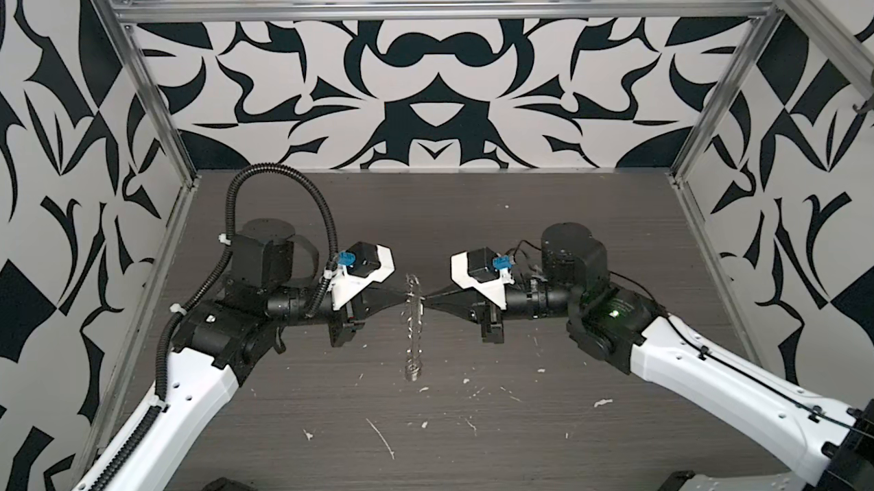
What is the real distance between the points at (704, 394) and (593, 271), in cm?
15.6
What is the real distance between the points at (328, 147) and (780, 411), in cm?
98.5
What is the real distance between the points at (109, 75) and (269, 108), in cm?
30.5
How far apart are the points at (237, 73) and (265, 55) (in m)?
0.081
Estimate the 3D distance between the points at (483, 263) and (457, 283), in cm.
4.3
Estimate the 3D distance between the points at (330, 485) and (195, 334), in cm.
42.3
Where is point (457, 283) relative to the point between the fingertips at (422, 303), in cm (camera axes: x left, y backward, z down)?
-3.9, 8.7, -3.5
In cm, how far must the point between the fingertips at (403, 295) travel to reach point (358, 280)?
12.1
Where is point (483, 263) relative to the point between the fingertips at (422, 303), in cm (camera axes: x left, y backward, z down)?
-6.4, 11.3, -6.0
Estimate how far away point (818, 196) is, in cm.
86.3
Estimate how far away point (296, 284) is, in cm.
60.9
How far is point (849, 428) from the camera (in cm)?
43.2
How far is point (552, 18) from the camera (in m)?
0.982
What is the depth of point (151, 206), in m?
1.128
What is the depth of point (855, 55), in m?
0.768
